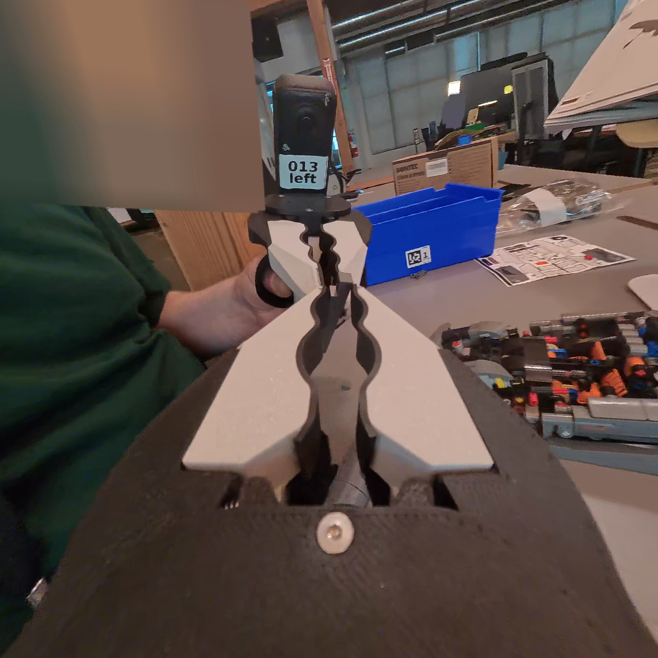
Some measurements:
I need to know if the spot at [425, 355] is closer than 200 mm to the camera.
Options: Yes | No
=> Yes
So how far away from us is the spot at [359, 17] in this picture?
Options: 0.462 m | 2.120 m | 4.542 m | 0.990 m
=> 4.542 m
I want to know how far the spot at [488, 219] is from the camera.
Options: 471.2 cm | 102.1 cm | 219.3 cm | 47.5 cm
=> 47.5 cm
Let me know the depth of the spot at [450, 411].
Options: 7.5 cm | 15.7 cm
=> 7.5 cm
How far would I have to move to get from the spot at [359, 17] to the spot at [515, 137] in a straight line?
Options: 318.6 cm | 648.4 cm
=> 318.6 cm
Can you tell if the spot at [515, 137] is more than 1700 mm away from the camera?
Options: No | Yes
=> Yes
